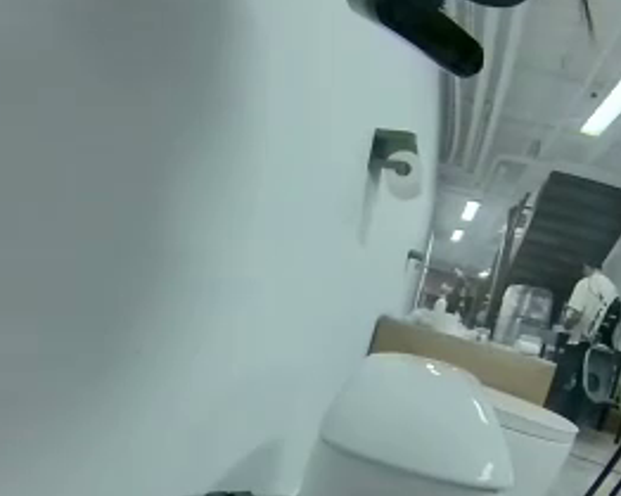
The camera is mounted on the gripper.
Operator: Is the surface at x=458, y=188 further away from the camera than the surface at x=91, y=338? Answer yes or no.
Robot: Yes
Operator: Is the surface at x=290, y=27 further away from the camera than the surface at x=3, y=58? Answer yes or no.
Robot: Yes
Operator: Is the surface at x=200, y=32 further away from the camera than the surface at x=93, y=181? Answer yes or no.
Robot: Yes
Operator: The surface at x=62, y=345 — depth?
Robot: Approximately 0.180 m
